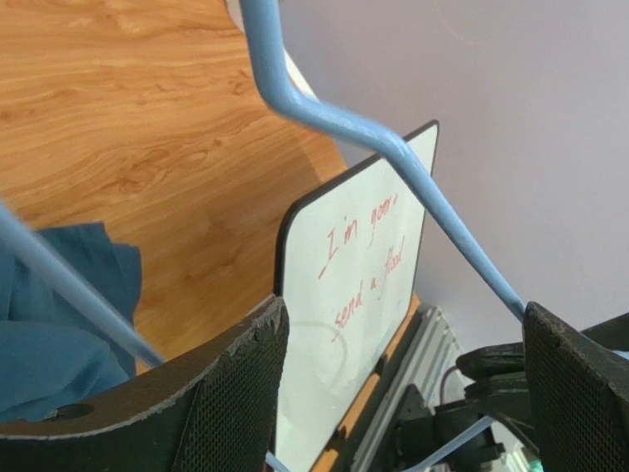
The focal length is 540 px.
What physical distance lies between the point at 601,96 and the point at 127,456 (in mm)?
803

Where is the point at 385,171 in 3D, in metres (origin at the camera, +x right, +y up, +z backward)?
(0.070, 0.063, -0.522)

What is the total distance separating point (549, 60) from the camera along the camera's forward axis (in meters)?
0.72

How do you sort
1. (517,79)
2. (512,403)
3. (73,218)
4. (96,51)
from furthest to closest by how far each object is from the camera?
(517,79)
(96,51)
(73,218)
(512,403)

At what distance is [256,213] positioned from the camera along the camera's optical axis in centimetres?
65.6

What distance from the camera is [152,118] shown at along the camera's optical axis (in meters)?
0.58

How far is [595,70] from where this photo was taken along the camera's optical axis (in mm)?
701

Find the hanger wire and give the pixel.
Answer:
(417, 176)

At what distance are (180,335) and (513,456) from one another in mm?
755

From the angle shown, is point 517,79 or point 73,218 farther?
point 517,79

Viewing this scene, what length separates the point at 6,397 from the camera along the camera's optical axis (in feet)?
0.91

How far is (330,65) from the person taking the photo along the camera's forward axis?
870mm

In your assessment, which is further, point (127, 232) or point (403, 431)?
point (403, 431)

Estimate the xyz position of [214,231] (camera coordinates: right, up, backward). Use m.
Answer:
(-0.102, 0.005, -0.591)

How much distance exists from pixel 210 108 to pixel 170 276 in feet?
0.76

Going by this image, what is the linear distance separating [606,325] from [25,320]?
31.6cm

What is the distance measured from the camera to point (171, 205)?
55.9cm

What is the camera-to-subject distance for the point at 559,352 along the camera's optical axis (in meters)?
0.10
